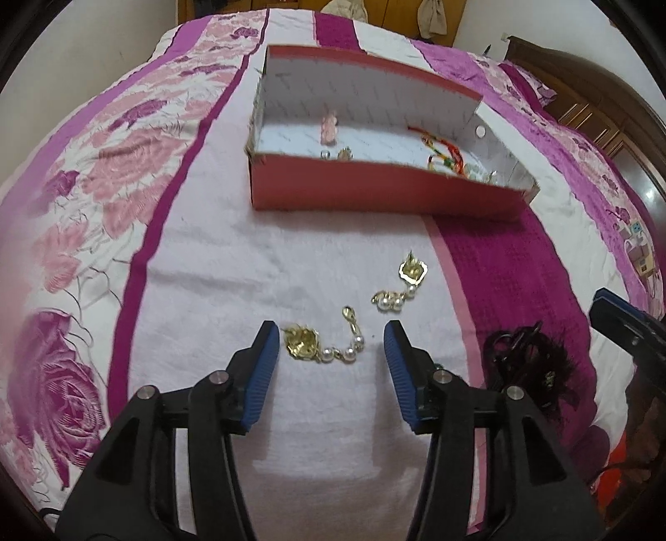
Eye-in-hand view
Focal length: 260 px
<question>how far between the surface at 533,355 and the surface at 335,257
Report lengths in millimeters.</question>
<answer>Roughly 143 millimeters in a straight line.</answer>
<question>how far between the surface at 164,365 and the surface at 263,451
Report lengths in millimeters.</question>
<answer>Roughly 66 millimeters in a straight line.</answer>
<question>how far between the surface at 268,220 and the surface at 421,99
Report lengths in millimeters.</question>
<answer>Roughly 245 millimeters in a straight line.</answer>
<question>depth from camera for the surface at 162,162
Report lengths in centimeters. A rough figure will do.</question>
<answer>It's 19 centimeters away.</answer>
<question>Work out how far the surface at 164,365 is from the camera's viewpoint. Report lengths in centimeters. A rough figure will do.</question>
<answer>Approximately 10 centimeters.</answer>
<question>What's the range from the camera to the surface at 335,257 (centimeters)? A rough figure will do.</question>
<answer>About 16 centimeters from the camera.</answer>
